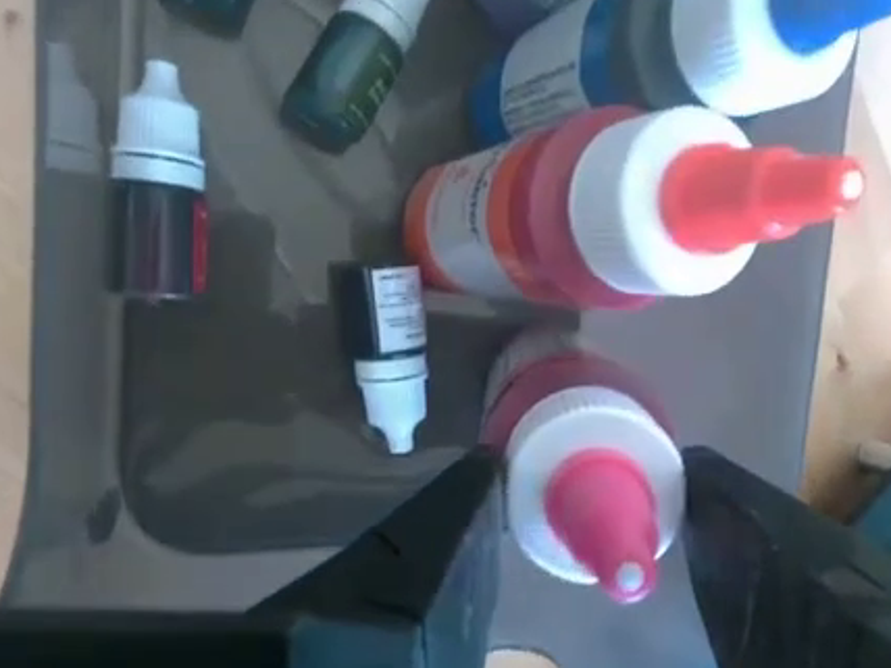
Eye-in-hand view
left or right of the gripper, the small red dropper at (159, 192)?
left
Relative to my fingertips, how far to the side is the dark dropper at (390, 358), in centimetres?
left by 4.3cm
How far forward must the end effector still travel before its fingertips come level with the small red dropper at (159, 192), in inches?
1.8in
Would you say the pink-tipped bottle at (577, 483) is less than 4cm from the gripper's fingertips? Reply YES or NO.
YES
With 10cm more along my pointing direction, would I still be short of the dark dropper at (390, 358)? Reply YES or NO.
NO
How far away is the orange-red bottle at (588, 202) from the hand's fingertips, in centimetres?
4.3cm
